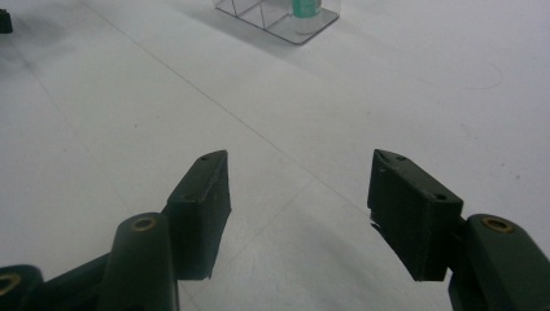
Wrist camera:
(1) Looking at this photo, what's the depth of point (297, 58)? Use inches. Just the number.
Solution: 9.1
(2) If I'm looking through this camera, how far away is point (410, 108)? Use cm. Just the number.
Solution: 18.6
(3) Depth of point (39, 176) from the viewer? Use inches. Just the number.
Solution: 7.7
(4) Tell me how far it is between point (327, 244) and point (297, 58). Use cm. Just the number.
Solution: 15.2
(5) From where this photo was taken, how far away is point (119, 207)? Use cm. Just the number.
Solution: 17.2
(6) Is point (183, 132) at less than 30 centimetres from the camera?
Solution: Yes
